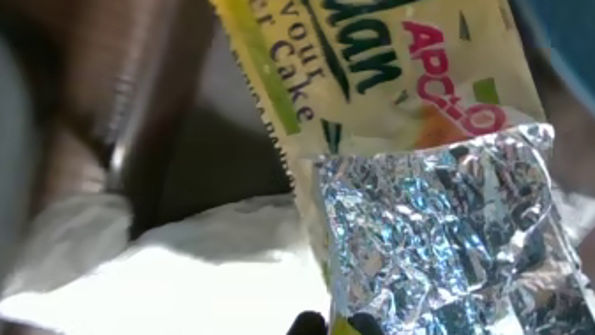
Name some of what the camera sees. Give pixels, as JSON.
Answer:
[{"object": "yellow-green snack wrapper", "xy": [343, 16]}]

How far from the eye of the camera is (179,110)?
0.548ft

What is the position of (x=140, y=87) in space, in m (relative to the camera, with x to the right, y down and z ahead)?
(-0.044, -0.023, 0.162)

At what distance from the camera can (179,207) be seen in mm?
179

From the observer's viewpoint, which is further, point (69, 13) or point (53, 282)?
point (69, 13)

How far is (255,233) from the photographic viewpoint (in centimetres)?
15.7

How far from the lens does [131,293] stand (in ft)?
0.460

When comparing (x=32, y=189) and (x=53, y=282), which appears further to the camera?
(x=32, y=189)

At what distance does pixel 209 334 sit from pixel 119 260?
3.1cm

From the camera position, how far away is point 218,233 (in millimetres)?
157

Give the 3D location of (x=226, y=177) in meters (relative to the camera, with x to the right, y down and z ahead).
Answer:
(-0.021, 0.003, 0.176)

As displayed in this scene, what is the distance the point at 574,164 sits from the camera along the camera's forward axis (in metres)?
0.179

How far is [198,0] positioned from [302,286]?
81 millimetres

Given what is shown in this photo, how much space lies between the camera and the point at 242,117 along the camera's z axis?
0.169 meters

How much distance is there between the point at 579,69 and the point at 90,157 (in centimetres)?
13.5

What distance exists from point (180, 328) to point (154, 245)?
24 millimetres

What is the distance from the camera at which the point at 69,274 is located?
0.458 ft

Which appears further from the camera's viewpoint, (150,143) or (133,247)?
(150,143)
